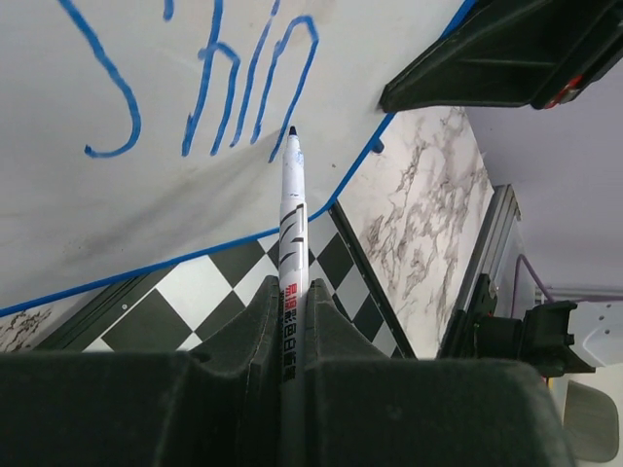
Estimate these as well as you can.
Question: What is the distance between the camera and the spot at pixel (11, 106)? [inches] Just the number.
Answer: 4

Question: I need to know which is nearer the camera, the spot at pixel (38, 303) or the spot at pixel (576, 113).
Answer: spot at pixel (38, 303)

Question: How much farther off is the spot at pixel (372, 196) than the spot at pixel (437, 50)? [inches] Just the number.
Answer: 9

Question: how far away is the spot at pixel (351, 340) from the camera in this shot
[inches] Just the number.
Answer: 3

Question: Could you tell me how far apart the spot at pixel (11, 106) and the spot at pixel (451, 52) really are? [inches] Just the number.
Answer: 6

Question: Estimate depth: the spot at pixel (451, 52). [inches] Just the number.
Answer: 6

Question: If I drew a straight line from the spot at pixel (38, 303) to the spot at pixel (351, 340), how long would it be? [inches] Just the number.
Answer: 6

